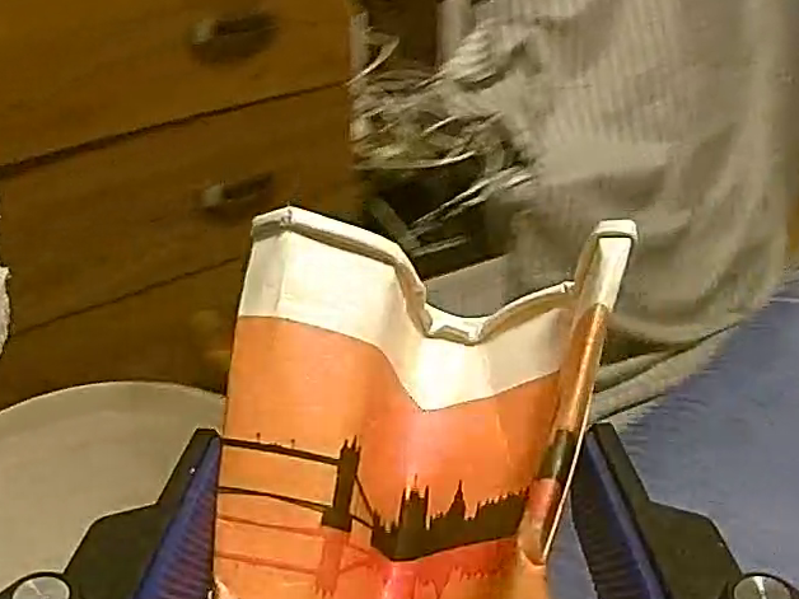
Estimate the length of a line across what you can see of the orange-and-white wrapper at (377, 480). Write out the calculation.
Real span ≈ 5.0 cm
Opposite edges: (221, 453), (559, 512)
Apparent span = √((559 − 221)² + (512 − 453)²) = 343 px
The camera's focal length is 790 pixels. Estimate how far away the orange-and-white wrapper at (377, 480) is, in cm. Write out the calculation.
Distance from the camera = focal length × real span ÷ apparent span = 790 × 5.0 ÷ 343 = 11.5 cm
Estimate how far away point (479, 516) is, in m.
0.116
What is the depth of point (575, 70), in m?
1.235
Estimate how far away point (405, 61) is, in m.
1.295
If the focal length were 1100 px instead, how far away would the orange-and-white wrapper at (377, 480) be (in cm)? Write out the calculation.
Distance from the camera = focal length × real span ÷ apparent span = 1100 × 5.0 ÷ 343 = 16.0 cm
